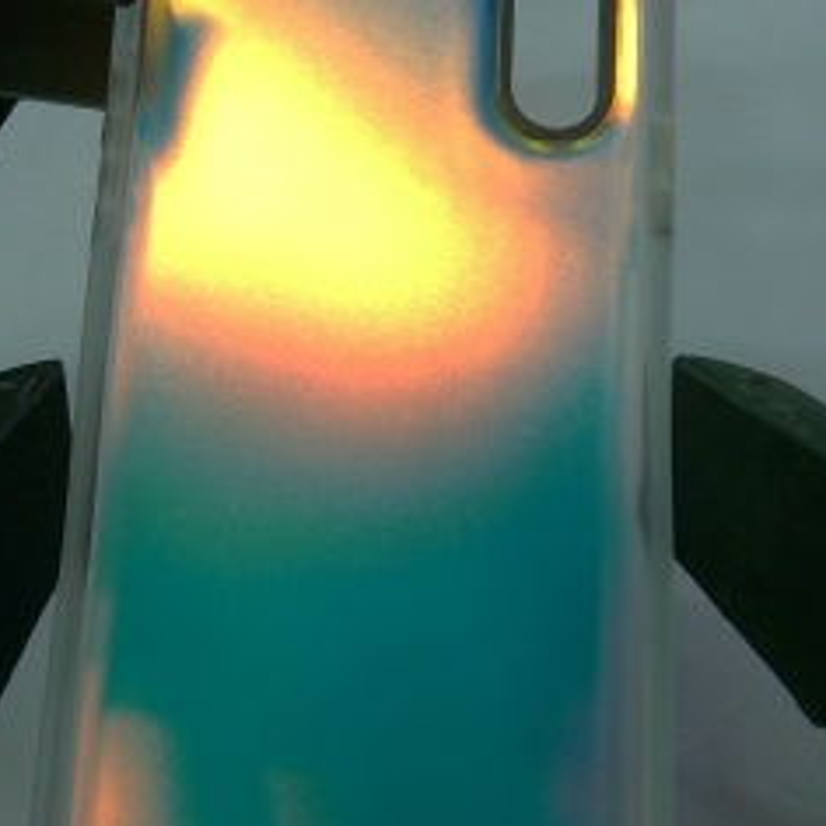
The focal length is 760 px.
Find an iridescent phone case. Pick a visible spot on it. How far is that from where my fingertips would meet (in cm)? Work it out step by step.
Where the fingertips would meet: pixel (370, 463), depth ≈ 11.2 cm
Iridescent phone case: pixel (358, 642), depth ≈ 8.0 cm
Forward = object depth − fingertip depth = 8.0 − 11.2 = -3.2 cm
Right of the fingertips ≈ -0.4 cm
Down from the fingertips ≈ 1.7 cm
Total distance = √(forward² + right² + down²) = √((-3.2)² + (-0.4)² + 1.7²) = 3.6 cm
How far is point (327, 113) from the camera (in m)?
0.087
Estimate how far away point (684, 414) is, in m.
0.089
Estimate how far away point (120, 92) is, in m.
0.089
